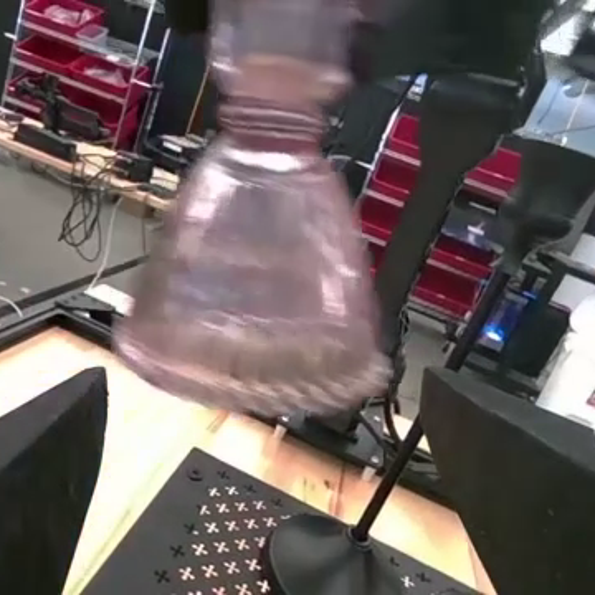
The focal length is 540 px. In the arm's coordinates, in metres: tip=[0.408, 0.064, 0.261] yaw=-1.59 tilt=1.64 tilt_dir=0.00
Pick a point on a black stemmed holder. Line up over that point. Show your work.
Black stemmed holder: at (324, 561)
Going straight down, the gripper lands: below the image
Offset right in the image ≈ 0.077 m
Offset up in the image ≈ 0.096 m
Image right, in the arm's axes = (cos(yaw), sin(yaw)) = (cos(-1.59), sin(-1.59)) = (-0.019, -1.000)
Image up, in the arm's axes = (-sin(yaw), cos(yaw)) = (1.000, -0.019)
Move = offset right × image right + offset up × image up = 0.077 × (-0.019, -1.000) + 0.096 × (1.000, -0.019) = (0.095, -0.079) m
Goal = tip + move = (0.408, 0.064) + (0.095, -0.079) = (0.503, -0.015) m
Length of the move = √(0.095² + (-0.079)²) = 0.124 m
Lined up to begin with (within 0.02 m)? 0.124 ≥ 0.02, so no
